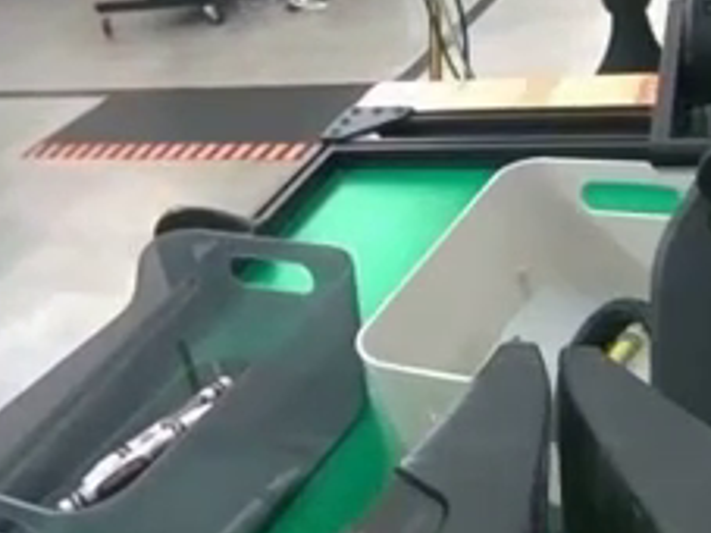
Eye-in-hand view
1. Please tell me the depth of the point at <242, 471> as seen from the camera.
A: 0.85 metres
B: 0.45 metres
B
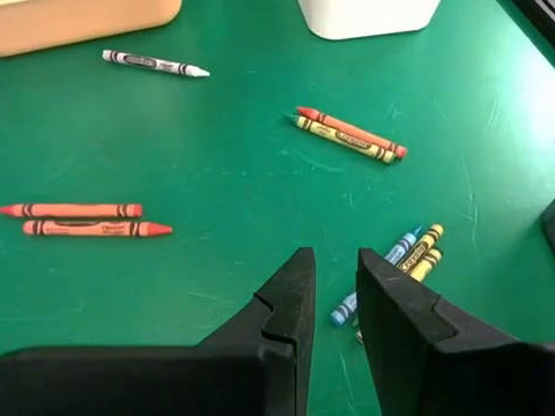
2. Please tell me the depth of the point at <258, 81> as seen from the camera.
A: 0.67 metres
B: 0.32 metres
B
